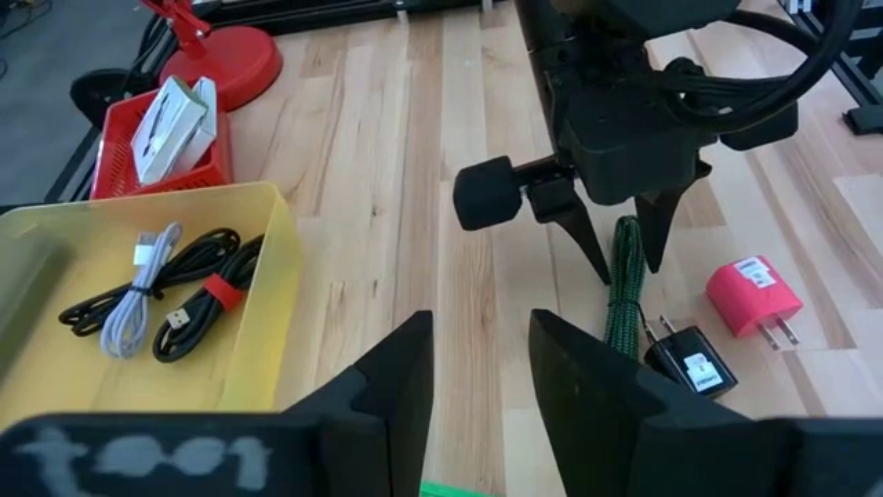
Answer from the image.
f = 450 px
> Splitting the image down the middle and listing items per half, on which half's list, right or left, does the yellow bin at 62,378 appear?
left
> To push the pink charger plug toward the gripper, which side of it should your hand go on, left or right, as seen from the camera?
right
